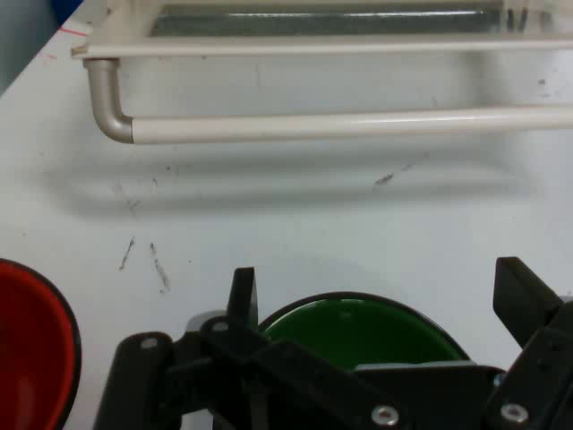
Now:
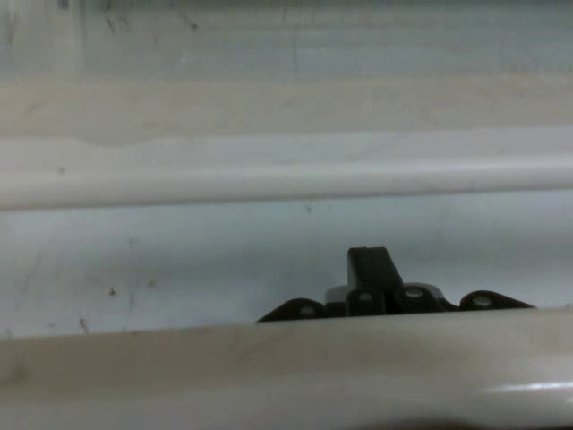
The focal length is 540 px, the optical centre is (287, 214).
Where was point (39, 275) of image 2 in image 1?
[132, 162]
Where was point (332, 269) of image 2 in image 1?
[277, 163]
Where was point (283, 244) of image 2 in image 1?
[252, 152]
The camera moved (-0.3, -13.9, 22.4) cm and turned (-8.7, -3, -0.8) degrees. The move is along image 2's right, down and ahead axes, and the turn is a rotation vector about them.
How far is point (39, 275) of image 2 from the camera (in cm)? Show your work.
In image 1: (132, 162)
Lens distortion: small
With the camera's turn undone = (132, 162) rotated by (8.7, 3, 0.8) degrees = (160, 77)
Shift in y = 77 - 275 = -198 px
Pixels from centre = 77 - 214 = -137 px
Depth = (focal length * move down - pixels from centre * move ahead) / shift = (540 * (-13.9) - (-137) * 22.4) / (-198) = (-7506 - (-3068.8)) / (-198) = -4437.2 / (-198) = 22.4 cm
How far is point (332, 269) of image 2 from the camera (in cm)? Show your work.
In image 1: (277, 163)
Lens distortion: small
With the camera's turn undone = (277, 163) rotated by (8.7, 3, 0.8) degrees = (307, 78)
Shift in y = 78 - 269 = -191 px
Pixels from centre = 78 - 214 = -136 px
Depth = (focal length * move down - pixels from centre * move ahead) / shift = (540 * (-13.9) - (-136) * 22.4) / (-191) = (-7506 - (-3046.4)) / (-191) = -4459.6 / (-191) = 23.3 cm
